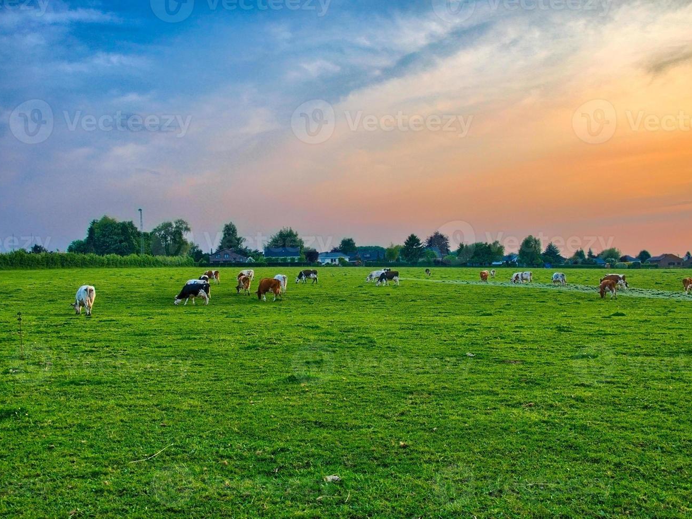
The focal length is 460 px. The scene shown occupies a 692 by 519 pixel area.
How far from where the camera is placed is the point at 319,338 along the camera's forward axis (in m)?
15.2

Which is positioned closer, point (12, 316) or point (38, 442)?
point (38, 442)

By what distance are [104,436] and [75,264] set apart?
70.5 metres

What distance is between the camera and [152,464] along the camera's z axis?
6391 millimetres

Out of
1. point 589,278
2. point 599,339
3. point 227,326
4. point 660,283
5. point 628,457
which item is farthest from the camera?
point 589,278

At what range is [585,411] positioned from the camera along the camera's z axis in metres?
8.11

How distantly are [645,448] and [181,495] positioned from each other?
638 centimetres

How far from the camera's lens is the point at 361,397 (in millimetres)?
9057

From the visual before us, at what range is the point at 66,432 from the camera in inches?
294

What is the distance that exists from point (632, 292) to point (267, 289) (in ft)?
88.8

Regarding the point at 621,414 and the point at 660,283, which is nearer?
the point at 621,414

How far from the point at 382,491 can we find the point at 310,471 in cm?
105

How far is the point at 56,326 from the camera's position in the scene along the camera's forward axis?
1743 centimetres

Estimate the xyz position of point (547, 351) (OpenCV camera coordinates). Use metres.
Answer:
(5.67, 2.61, 12.98)

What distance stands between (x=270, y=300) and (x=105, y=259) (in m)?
58.8

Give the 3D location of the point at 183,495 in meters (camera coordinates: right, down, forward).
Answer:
(-1.97, 2.86, 5.67)

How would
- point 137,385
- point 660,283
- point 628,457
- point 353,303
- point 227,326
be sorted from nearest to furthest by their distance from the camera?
point 628,457
point 137,385
point 227,326
point 353,303
point 660,283

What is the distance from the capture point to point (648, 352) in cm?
1287

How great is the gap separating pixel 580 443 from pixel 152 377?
28.5 feet

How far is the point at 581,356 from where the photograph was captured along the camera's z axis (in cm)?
1234

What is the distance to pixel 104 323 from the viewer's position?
718 inches

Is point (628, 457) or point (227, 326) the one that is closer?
point (628, 457)

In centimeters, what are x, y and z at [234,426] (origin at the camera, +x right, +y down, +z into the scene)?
(-182, 275, 766)
